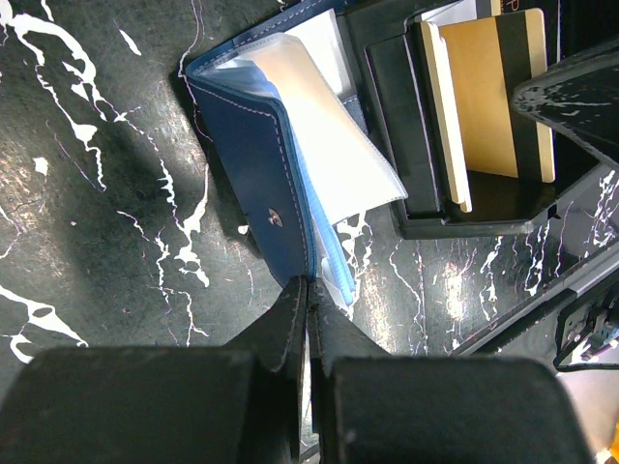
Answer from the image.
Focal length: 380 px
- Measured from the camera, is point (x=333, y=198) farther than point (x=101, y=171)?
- yes
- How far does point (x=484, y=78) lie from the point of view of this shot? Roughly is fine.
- approximately 18 cm
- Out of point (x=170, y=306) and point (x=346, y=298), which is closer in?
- point (x=346, y=298)
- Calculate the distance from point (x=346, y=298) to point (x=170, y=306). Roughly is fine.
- approximately 10 cm
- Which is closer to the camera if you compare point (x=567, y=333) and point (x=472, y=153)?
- point (x=472, y=153)
